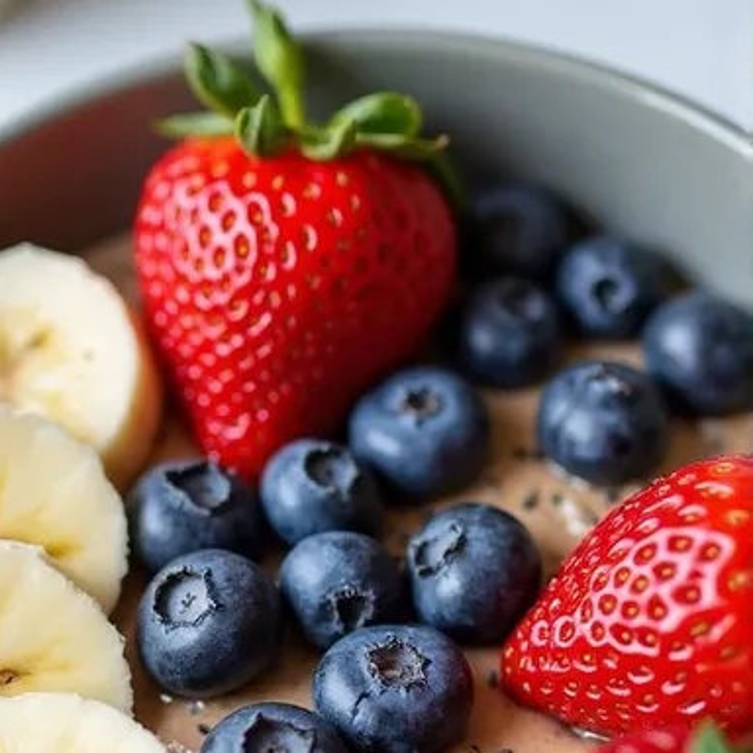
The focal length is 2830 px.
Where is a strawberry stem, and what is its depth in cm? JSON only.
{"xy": [291, 118], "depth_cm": 30.4}
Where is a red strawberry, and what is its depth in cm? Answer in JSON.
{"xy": [287, 253], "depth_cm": 29.4}
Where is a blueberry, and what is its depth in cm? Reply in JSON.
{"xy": [395, 693], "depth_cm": 27.5}
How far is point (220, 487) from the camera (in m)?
0.295
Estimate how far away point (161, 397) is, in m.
0.311
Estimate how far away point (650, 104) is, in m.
0.311
